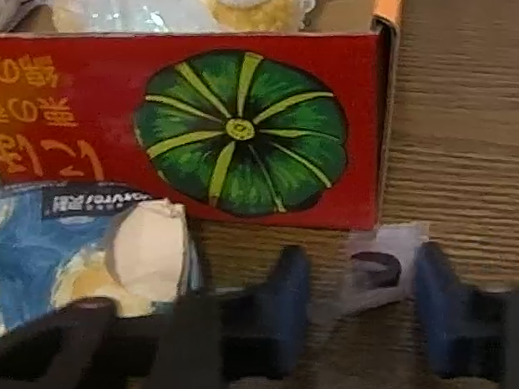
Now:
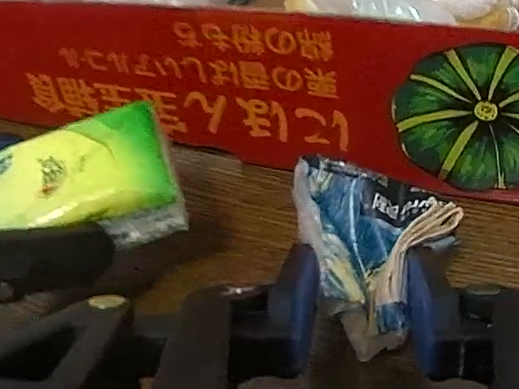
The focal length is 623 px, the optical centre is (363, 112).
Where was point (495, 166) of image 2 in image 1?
[267, 188]
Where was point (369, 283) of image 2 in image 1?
hidden
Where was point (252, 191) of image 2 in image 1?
hidden
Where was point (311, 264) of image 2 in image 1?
on the gripper
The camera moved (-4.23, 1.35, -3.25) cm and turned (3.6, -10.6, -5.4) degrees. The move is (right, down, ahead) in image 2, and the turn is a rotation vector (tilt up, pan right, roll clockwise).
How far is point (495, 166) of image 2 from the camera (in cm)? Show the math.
Match in image 1: (267, 188)
Lens distortion: small
With the camera's turn undone = (267, 188) rotated by (-3.6, 10.6, 5.4) degrees = (374, 223)
Shift in x = 374 - 495 = -121 px
Pixels from centre = 374 - 363 = 11 px
Depth = (focal length · move right - pixels from centre · move ahead) / shift = (623 · (-4.23) - 11 · (-3.25)) / (-121) = (-2635.29 - (-35.75)) / (-121) = -2599.54 / (-121) = 21.5 cm
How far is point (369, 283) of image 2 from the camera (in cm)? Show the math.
Match in image 1: hidden, so can't triangulate
Estimated depth ≈ 14.0 cm
